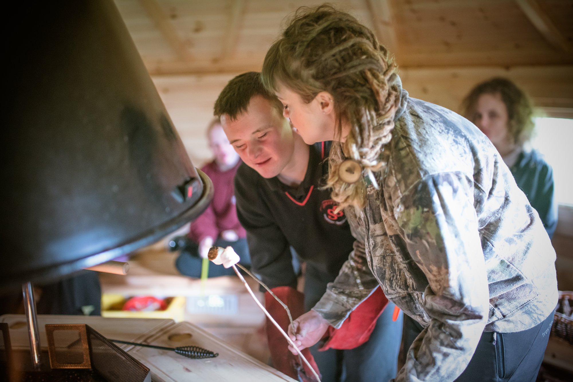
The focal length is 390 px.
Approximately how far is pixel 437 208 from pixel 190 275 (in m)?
2.31

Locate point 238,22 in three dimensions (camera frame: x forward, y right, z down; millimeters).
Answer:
(2701, -338, -1183)

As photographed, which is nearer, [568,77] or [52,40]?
[52,40]

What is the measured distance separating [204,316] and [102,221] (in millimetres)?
2379

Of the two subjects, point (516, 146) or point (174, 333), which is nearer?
point (174, 333)

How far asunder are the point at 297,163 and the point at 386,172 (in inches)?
22.3

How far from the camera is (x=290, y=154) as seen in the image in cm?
119

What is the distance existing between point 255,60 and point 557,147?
2.30 metres

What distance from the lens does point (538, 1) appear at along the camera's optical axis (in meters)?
2.13

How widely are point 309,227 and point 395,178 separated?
630 mm

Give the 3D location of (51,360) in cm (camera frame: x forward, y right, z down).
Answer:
(96, -58, 42)

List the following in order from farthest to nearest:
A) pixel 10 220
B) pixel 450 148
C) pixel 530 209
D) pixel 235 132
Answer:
pixel 235 132 → pixel 530 209 → pixel 450 148 → pixel 10 220

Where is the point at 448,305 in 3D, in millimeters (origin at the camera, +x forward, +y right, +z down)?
(659, 277, 196)

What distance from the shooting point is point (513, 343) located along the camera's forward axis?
864 millimetres

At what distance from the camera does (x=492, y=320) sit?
831 mm

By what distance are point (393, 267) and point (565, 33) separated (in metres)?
2.36

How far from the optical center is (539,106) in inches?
103

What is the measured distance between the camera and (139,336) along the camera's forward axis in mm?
1165

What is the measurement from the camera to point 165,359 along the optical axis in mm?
1038

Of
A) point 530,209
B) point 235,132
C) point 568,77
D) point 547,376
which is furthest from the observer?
point 568,77

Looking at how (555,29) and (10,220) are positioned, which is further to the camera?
(555,29)

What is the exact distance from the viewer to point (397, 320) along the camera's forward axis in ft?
4.62

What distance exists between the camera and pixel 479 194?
709 mm
